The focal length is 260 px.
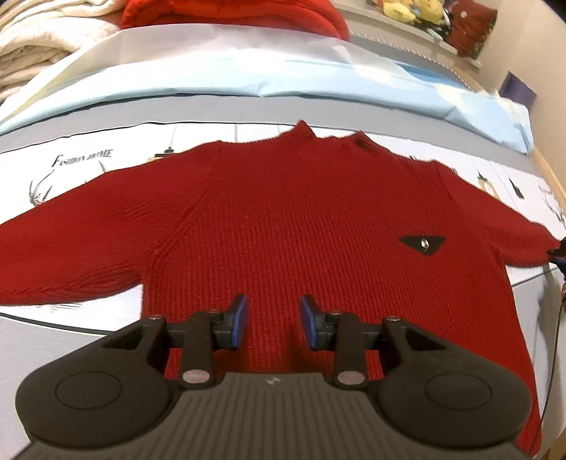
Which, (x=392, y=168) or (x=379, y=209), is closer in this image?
(x=379, y=209)

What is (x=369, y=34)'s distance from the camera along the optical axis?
88.3 centimetres

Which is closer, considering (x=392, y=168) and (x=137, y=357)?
(x=137, y=357)

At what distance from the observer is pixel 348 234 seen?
11.44 inches

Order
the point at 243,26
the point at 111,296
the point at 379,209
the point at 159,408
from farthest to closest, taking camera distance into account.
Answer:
the point at 243,26, the point at 379,209, the point at 111,296, the point at 159,408

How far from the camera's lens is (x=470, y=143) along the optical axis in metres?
0.519

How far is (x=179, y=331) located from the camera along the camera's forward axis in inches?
3.55

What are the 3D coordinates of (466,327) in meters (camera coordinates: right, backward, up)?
(0.230, -0.242, -0.110)

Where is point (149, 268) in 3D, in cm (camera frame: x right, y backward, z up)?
(-12.3, -23.6, -3.2)

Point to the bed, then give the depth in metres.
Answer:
(71, 340), 0.194 metres

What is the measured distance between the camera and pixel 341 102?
48.8 centimetres

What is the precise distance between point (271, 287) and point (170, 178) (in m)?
0.183

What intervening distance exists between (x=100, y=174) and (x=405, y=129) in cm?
55.7

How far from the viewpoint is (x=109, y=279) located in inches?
8.87

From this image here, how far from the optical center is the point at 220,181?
0.308 metres

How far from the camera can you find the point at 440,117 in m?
0.543

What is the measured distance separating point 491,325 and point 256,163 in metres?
0.385

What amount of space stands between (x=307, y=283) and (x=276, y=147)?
19.7 cm
